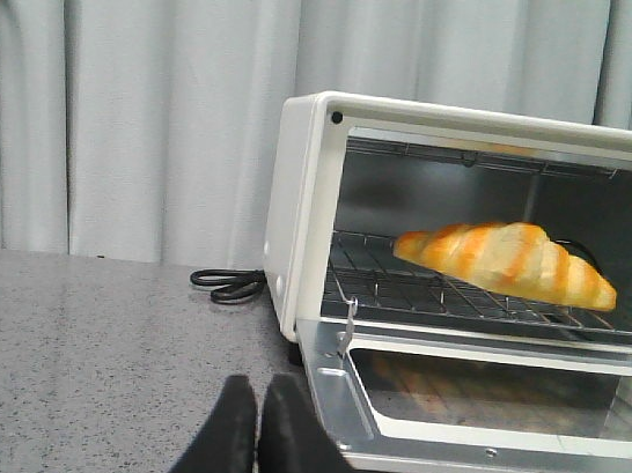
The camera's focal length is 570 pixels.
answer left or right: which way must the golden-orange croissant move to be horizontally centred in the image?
left
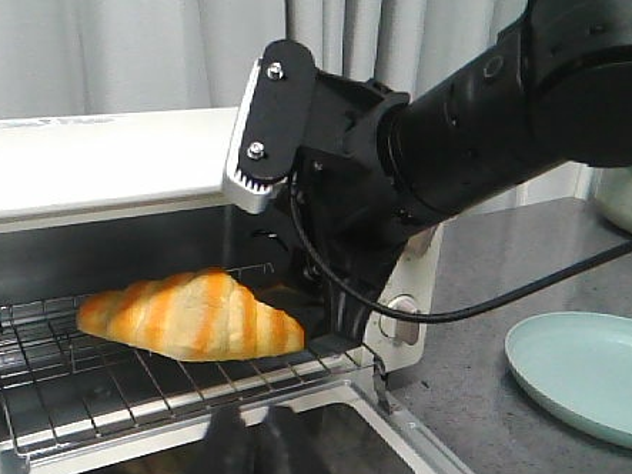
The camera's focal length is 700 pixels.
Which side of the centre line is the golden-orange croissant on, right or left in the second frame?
left
